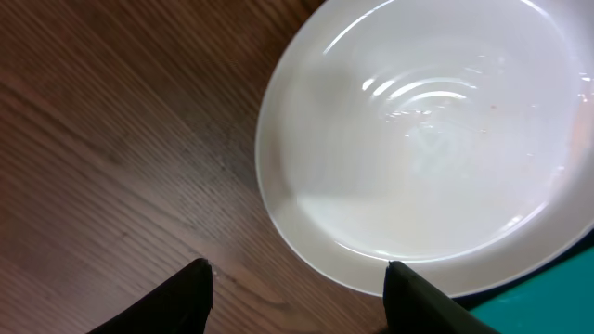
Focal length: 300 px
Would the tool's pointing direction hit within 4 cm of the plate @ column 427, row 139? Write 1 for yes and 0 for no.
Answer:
0
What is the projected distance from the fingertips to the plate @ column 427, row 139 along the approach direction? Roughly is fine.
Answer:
approx. 9 cm
